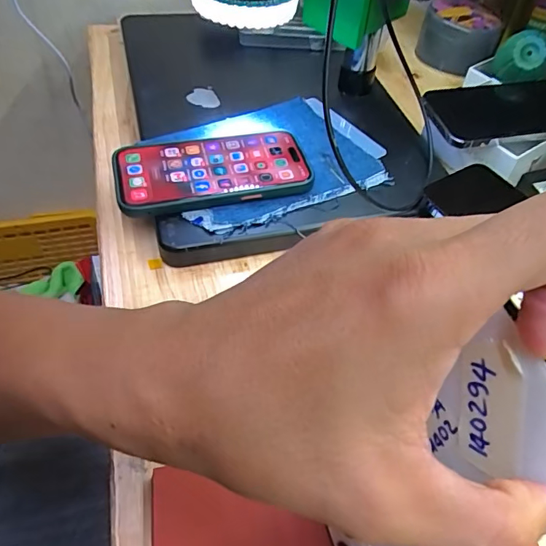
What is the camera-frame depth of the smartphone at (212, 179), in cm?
35.6
